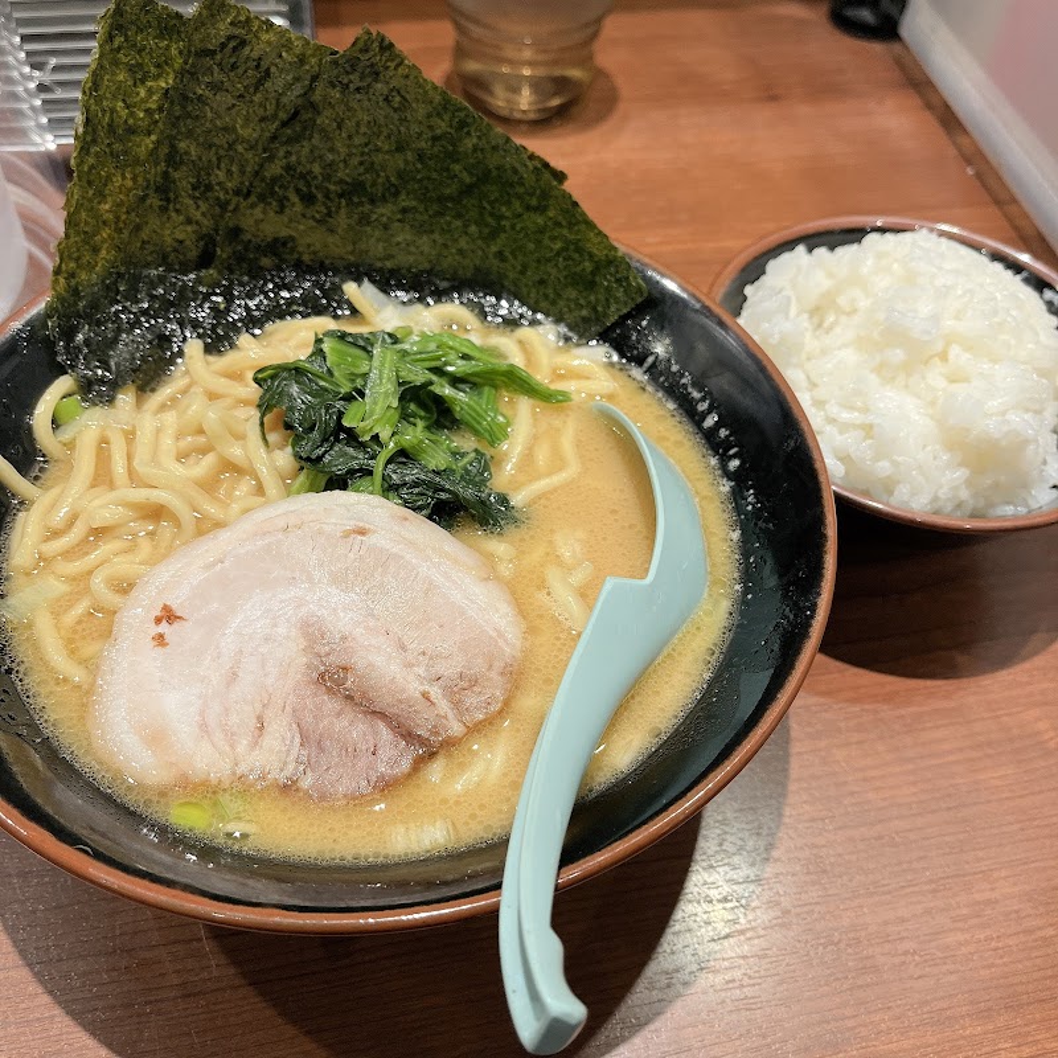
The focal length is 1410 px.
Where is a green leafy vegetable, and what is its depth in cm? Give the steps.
Position in the image: (400, 418)
Edge pixels: (262, 392), (566, 400)
Size in the image = √((566 − 262)² + (400 − 392)²) = 304 px
True size ≈ 8.5 cm
Distance = focal length × true size / size in the image = 1410 × 8.5 / 304 = 39.4 cm
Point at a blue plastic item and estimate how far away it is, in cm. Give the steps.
Position in the image: (574, 742)
Edge pixels: (527, 1049), (669, 462)
Size in the image = √((669 − 527)² + (1049 − 462)²) = 604 px
True size ≈ 13.6 cm
Distance = focal length × true size / size in the image = 1410 × 13.6 / 604 = 31.7 cm
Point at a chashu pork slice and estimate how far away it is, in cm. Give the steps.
Position in the image: (304, 651)
Edge pixels: (94, 698), (511, 603)
Size in the image = √((511 − 94)² + (698 − 603)²) = 428 px
True size ≈ 10.3 cm
Distance = focal length × true size / size in the image = 1410 × 10.3 / 428 = 33.9 cm
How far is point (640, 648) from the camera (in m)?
0.343
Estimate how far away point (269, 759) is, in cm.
33.1
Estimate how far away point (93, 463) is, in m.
0.387
